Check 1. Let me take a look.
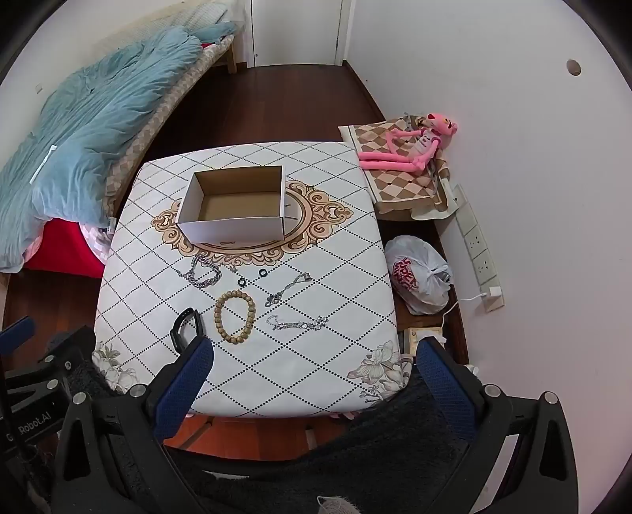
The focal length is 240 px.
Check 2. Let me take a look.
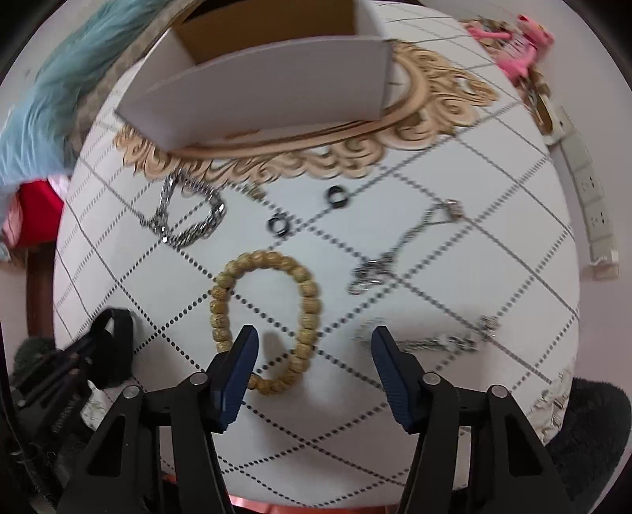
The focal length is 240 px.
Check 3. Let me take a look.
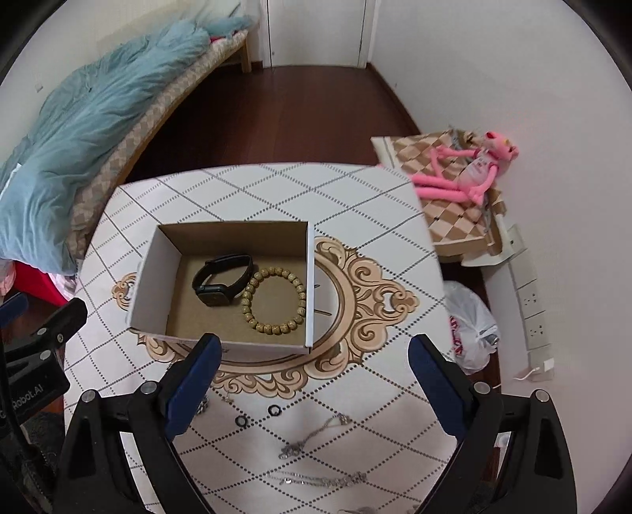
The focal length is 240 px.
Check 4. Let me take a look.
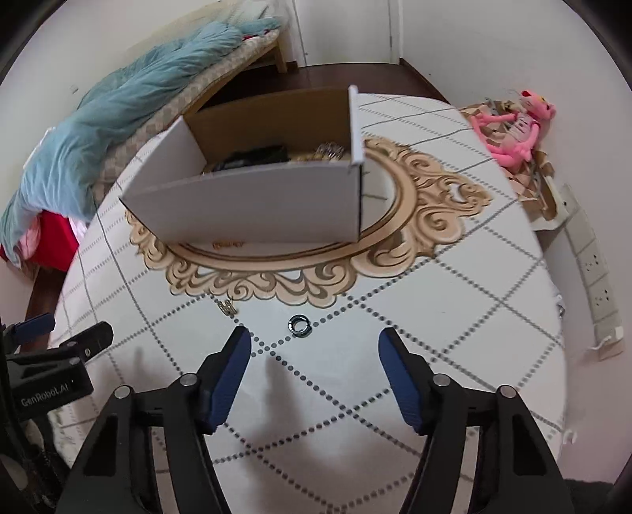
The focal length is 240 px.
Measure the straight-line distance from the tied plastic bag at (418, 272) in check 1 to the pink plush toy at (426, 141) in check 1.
Looks like 48 centimeters.
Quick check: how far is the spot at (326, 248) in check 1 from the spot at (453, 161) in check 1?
About 66 centimeters.
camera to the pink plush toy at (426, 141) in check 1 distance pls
It's 73 centimeters away.
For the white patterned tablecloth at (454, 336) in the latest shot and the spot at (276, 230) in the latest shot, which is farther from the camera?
The spot at (276, 230) in the latest shot is deeper.
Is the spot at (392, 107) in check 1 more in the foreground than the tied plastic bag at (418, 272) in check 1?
no
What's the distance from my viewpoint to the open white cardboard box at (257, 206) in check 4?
15 centimeters, roughly.
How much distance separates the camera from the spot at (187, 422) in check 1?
The camera is 61 centimeters from the spot at (187, 422) in check 1.
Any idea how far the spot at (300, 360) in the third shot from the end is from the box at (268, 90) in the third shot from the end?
I'd say 16 centimeters.
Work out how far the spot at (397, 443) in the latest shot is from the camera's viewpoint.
That's 11 centimeters.
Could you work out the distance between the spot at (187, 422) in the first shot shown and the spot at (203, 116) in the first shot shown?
174 centimeters or so.
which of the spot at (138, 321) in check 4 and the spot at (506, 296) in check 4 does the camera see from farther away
The spot at (138, 321) in check 4 is the more distant one.
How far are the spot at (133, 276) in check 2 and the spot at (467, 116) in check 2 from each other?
Best guess: 30 centimeters.
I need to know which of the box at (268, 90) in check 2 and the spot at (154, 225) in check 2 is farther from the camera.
The spot at (154, 225) in check 2 is further.
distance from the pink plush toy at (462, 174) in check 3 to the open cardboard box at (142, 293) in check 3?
My estimate is 81 centimeters.
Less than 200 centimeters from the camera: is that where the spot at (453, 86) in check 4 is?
yes
